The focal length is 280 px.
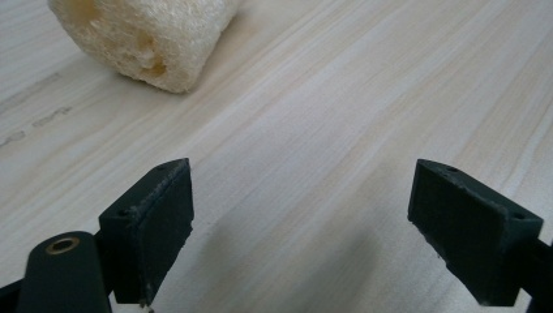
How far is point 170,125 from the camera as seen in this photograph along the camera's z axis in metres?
0.14

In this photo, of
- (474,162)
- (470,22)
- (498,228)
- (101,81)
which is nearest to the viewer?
(498,228)

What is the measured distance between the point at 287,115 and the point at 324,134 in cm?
2.1

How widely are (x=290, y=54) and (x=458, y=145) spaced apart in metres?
0.10

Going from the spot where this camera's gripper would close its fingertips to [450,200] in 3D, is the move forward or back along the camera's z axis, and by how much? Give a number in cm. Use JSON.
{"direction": "back", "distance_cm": 3.6}

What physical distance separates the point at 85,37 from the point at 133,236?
0.374 feet

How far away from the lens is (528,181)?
13.0 cm

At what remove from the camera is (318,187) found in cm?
12.8

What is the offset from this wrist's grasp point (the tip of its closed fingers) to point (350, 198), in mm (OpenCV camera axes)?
(23, 11, 12)

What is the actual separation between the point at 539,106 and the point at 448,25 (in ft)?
0.23

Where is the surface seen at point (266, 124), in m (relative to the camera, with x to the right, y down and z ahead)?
(-0.005, -0.016, 0.143)

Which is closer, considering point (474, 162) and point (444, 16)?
point (474, 162)

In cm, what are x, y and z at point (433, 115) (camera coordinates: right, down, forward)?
(8.2, -2.2, 14.7)

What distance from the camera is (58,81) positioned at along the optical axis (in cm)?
15.6

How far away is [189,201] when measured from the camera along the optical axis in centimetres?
9.2

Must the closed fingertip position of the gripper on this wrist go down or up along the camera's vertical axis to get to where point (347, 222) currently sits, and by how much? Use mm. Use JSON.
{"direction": "down", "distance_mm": 21}

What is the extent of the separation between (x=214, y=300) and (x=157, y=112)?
0.10m

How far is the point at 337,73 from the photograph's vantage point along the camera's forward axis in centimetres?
16.0

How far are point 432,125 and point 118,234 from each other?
0.14 metres

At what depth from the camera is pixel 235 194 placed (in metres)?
0.13

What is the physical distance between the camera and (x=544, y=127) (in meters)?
0.14

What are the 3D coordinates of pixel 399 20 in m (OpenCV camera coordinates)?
(0.080, -0.088, 0.182)

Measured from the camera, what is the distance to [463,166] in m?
0.13

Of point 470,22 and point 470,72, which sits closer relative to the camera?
point 470,72

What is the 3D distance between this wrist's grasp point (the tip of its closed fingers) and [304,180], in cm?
1.7

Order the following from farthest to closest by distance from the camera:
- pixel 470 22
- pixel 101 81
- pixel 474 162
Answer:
pixel 470 22
pixel 101 81
pixel 474 162
